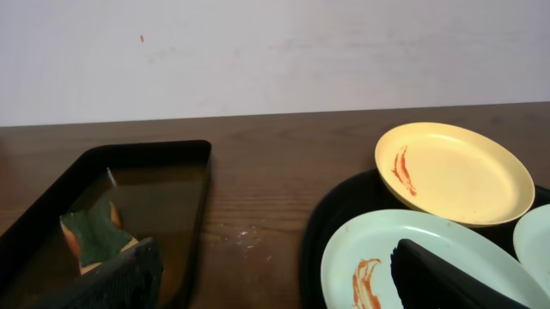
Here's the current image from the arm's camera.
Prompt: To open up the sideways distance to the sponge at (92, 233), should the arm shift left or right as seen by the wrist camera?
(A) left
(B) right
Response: (B) right

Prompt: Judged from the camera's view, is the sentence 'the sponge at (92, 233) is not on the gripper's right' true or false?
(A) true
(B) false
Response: (A) true

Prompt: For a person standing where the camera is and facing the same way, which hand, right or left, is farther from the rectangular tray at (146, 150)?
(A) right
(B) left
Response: (A) right

